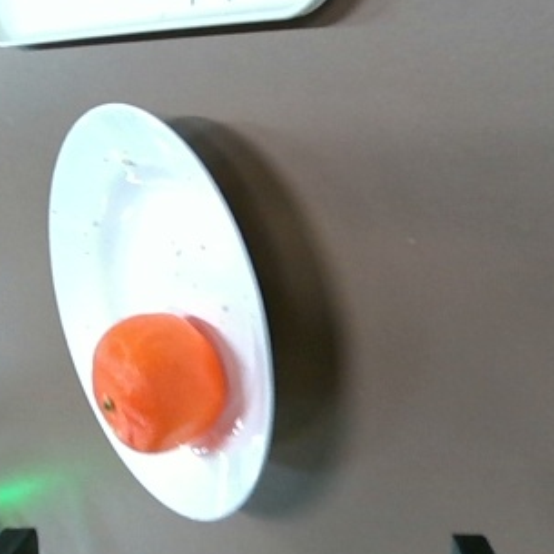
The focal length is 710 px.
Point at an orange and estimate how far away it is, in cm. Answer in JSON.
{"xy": [157, 373], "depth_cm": 35.6}
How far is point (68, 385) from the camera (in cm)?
58.9
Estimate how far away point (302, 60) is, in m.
0.293
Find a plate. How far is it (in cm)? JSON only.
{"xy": [144, 235], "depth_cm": 41.4}
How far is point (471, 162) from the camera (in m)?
0.243
